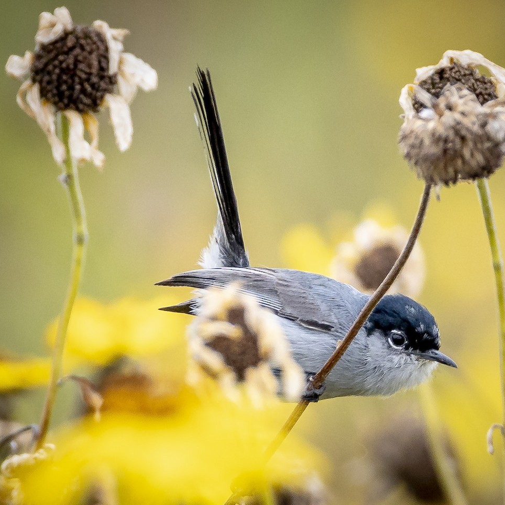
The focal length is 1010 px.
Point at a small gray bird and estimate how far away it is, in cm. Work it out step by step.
Pixel: (309, 296)
Edge pixels: (192, 97), (407, 387)
Size in pixels = √((407 − 192)² + (387 − 97)²) = 361 px
Actual size ≈ 8.8 cm
Depth = focal length × actual size / size in pixels = 1010 × 8.8 / 361 = 24.6 cm
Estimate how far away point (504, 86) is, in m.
0.169
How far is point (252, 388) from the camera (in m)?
0.156
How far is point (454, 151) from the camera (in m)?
0.159
